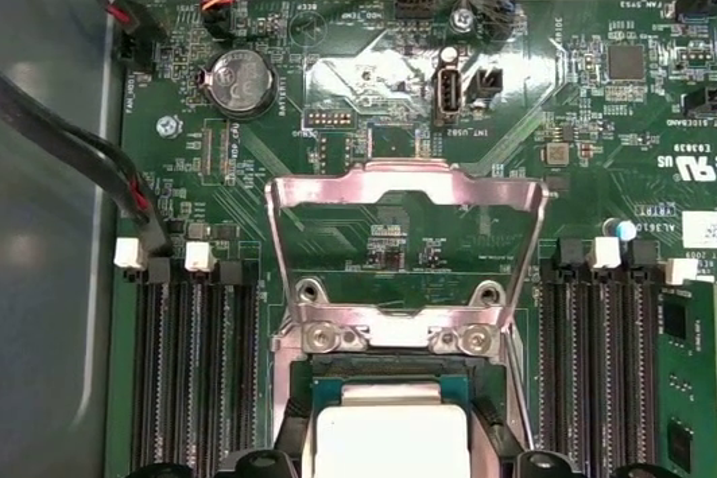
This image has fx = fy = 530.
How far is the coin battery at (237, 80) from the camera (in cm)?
17.2
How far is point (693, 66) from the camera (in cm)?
16.9
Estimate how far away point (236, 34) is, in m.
0.17
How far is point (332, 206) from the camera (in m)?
0.17
